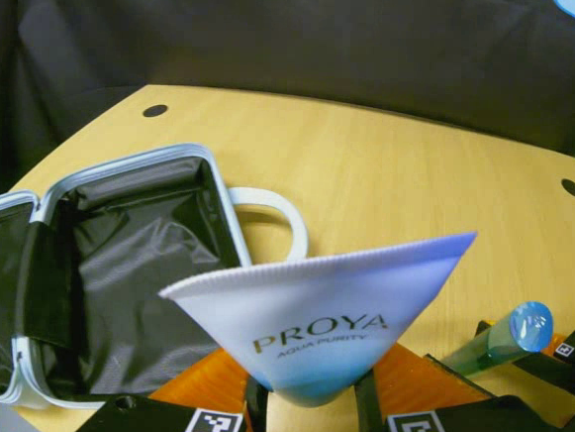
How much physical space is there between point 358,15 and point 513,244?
1.538 ft

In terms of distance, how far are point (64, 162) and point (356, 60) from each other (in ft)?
1.91

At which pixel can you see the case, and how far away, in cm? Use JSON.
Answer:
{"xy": [81, 276], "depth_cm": 30.2}

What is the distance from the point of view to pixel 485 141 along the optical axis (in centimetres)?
50.5

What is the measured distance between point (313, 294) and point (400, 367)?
0.226 ft

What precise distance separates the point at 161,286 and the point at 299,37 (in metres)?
0.51

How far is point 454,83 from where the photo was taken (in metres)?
0.46

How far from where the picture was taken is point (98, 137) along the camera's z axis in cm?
54.4

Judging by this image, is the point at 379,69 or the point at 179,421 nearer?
the point at 179,421

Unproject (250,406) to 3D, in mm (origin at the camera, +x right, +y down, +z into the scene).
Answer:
(-13, 67, 82)

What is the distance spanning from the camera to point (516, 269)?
1.006ft

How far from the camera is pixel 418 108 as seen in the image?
0.53 m

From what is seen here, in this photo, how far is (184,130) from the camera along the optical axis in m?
0.55

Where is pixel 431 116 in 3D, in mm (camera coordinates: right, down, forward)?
(274, -216, 533)

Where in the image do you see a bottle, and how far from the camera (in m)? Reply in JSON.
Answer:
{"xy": [507, 339], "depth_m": 0.142}

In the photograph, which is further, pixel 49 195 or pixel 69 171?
pixel 69 171

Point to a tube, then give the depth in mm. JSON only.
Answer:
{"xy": [319, 316], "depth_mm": 68}

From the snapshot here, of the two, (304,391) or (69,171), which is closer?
(304,391)

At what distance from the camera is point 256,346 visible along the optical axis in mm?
74

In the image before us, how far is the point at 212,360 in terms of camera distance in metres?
0.11
